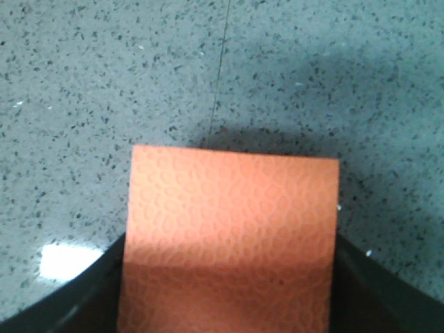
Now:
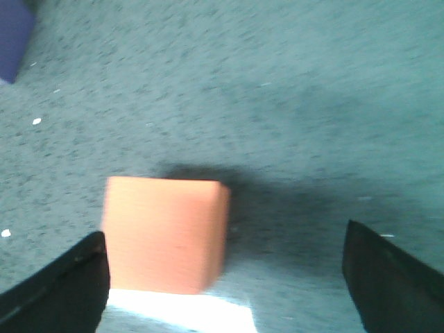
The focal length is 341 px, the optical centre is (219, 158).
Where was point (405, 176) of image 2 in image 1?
[114, 58]
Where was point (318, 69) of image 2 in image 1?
out of view
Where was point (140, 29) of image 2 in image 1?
out of view
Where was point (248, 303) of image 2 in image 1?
out of view
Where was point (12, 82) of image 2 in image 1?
out of view
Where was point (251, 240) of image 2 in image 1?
out of view
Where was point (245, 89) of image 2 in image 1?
out of view
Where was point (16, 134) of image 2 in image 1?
out of view
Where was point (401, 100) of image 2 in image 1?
out of view
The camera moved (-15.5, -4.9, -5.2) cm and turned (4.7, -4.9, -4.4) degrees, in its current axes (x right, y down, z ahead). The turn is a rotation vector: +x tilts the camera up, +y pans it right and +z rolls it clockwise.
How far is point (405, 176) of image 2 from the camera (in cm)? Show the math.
In image 1: (114, 58)
Lens distortion: small
With the camera's turn undone = (114, 58) rotated by (-4.7, 4.9, 4.4) degrees = (154, 83)
Shift in x = 154 - 405 = -251 px
Pixels from centre = 154 - 219 = -65 px
Depth = (focal length * move right - pixels from centre * move ahead) / shift = (341 * (-15.5) - (-65) * (-5.2)) / (-251) = (-5285.5 - 338) / (-251) = -5623.5 / (-251) = 22.4 cm
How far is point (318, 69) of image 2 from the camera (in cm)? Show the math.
In image 1: out of view, so can't triangulate
Estimated depth: about 24.5 cm
